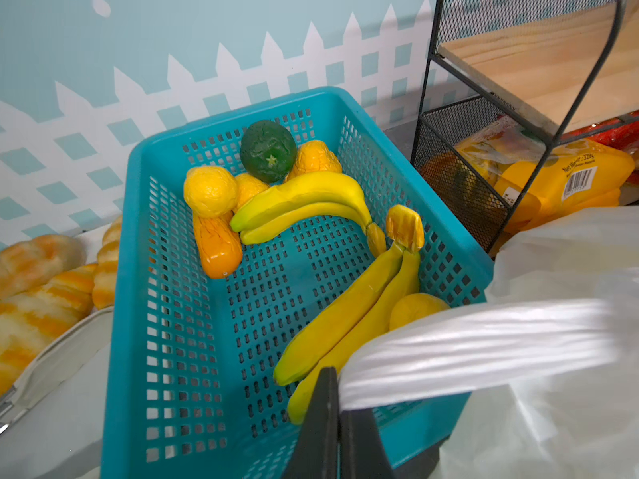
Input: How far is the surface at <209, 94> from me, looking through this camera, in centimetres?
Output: Around 37.0 cm.
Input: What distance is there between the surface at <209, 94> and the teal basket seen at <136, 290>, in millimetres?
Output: Around 270 mm.
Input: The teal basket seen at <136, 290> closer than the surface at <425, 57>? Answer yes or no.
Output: Yes
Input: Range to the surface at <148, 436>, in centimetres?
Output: Maybe 17.3 cm.
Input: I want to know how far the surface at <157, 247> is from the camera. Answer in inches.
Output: I'd say 10.3 in.
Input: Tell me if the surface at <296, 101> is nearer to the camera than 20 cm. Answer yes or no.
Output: No
